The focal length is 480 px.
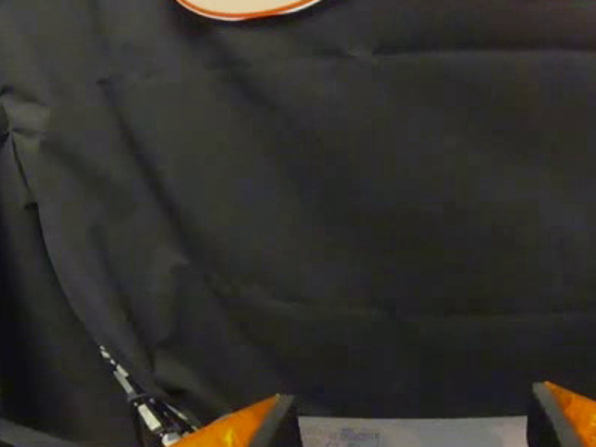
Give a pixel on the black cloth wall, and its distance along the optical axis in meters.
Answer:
[396, 220], 0.553 meters

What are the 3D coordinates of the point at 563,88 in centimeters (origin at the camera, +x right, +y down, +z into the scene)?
(26.8, -16.0, 42.3)

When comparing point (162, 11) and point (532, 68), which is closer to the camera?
point (532, 68)

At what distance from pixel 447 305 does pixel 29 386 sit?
2.115 feet

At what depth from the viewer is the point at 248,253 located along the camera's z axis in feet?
2.110

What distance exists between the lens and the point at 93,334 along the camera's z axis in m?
0.708

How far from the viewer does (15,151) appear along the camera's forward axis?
604 millimetres

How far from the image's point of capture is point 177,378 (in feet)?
2.504

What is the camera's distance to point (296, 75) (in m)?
0.512

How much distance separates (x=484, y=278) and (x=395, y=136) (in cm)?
22.4

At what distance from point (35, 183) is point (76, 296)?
0.203m

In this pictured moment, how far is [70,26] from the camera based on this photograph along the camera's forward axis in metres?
0.559

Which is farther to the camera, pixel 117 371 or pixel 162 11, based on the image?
pixel 117 371

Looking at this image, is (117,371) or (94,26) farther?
(117,371)

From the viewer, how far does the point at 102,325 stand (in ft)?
2.322

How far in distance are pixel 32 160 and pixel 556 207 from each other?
697 millimetres

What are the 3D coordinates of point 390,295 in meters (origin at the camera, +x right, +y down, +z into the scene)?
(0.115, 0.105, 0.598)

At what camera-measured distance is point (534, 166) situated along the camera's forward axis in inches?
18.55
